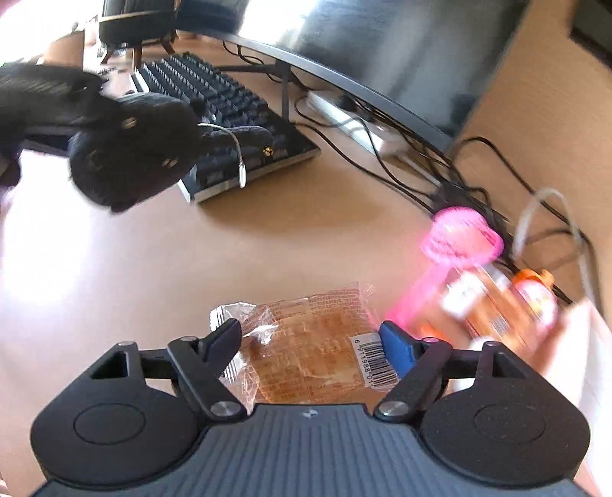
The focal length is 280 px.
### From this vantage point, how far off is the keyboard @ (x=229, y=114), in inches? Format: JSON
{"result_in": 10.9}

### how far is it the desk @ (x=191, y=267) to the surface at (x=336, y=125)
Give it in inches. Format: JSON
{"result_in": 11.9}

